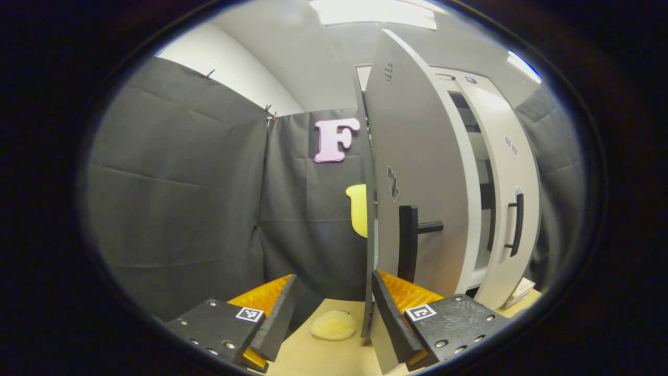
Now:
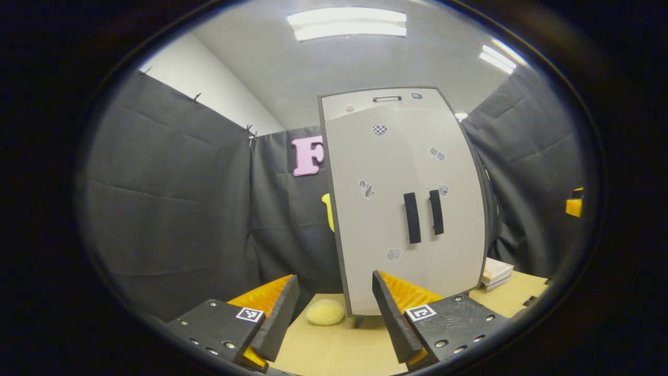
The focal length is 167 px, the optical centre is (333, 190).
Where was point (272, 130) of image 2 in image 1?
[293, 111]
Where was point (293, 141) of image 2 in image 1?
[317, 123]
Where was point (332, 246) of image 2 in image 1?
[354, 247]
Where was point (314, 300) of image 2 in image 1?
[322, 308]
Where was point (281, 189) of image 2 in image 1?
[299, 176]
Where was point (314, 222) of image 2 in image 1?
[334, 218]
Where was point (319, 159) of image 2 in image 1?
[346, 144]
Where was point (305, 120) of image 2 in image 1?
[331, 101]
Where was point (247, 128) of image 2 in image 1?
[266, 108]
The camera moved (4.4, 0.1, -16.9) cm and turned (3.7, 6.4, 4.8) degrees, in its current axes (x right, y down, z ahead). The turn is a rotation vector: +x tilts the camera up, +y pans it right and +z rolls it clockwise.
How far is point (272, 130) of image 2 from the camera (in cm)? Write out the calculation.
Same point in image 1: (293, 111)
Lens distortion: too large to triangulate
Estimated depth: about 260.0 cm
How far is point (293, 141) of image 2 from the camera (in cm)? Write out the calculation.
Same point in image 1: (317, 123)
Lens distortion: too large to triangulate
Estimated depth: about 122.4 cm
